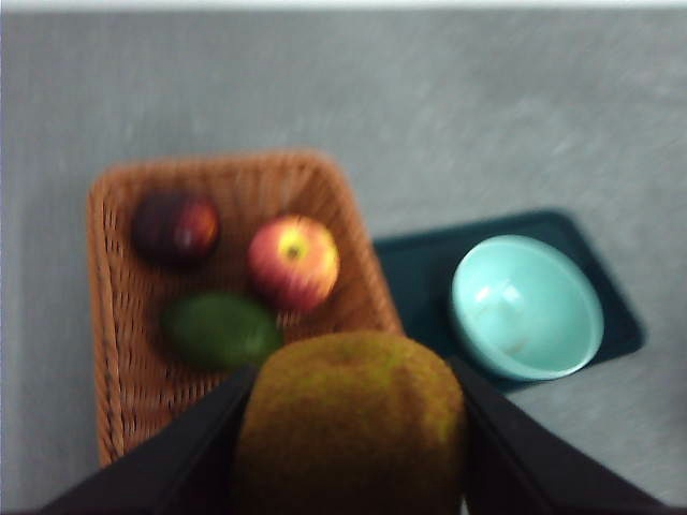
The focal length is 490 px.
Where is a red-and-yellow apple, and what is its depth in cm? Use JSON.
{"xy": [292, 251], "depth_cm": 34.5}
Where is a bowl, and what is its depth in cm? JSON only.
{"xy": [526, 308], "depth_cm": 44.8}
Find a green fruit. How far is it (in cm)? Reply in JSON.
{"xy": [216, 329], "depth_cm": 32.1}
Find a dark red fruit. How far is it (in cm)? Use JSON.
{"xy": [175, 224], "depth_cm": 34.8}
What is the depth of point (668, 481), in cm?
40.0
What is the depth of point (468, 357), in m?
0.419
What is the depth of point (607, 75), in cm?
67.7
